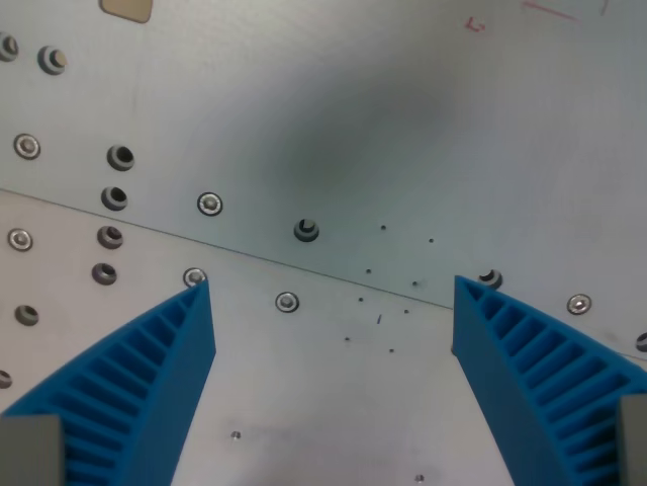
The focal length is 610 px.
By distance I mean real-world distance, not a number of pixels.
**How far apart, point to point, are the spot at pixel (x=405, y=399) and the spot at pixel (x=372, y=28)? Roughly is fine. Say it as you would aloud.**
two hundred seventy-one millimetres

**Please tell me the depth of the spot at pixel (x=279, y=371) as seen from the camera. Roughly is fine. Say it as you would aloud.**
four hundred sixty-four millimetres

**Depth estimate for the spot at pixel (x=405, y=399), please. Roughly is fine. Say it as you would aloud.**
four hundred seventy-three millimetres

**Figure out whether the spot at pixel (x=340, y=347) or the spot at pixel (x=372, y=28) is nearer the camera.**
the spot at pixel (x=372, y=28)

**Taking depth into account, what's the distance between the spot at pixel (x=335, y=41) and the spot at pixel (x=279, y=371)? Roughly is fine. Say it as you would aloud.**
two hundred forty millimetres

